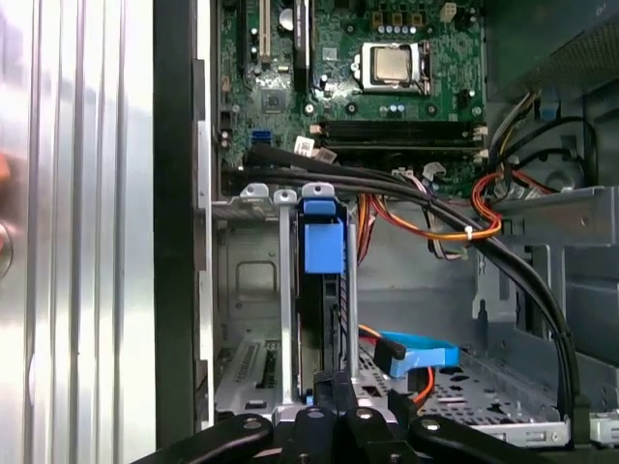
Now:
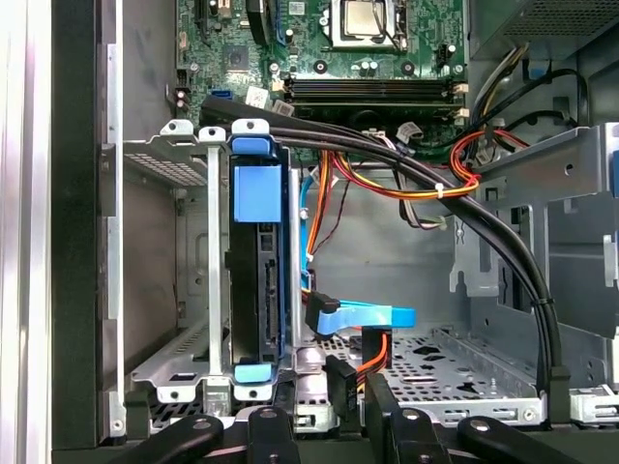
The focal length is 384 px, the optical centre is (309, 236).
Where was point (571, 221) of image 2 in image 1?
[584, 257]
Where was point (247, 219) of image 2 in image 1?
[315, 271]
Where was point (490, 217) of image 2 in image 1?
[514, 257]
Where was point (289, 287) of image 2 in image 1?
[349, 327]
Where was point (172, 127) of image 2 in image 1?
[250, 190]
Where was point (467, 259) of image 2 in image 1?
[488, 288]
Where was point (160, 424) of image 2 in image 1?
hidden
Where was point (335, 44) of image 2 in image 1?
[365, 88]
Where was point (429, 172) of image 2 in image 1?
[458, 214]
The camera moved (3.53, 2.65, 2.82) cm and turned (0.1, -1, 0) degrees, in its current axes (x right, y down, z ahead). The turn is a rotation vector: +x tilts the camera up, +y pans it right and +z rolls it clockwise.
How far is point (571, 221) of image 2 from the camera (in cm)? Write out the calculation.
In image 1: (584, 257)
Lens distortion: small
With the camera's turn undone = (584, 257) rotated by (-0.1, 1, 0) degrees = (594, 258)
Parallax in y = 258 - 221 = 37 px
Pixels from centre = 258 - 236 = 22 px
Depth = (focal length * move down - pixels from centre * move ahead) / parallax = (384 * 2.65 - 22 * 2.82) / 37 = (1017.6 - 62.04) / 37 = 955.56 / 37 = 25.8 cm
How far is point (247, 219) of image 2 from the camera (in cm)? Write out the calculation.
In image 1: (315, 271)
Lens distortion: small
With the camera's turn undone = (315, 271) rotated by (-0.1, 1, 0) degrees = (322, 272)
Parallax in x = 322 - 247 = 75 px
Pixels from centre = 322 - 309 = 13 px
Depth = (focal length * move right - pixels from centre * move ahead) / parallax = (384 * 3.53 - 13 * 2.82) / 75 = (1355.52 - 36.66) / 75 = 1318.86 / 75 = 17.6 cm
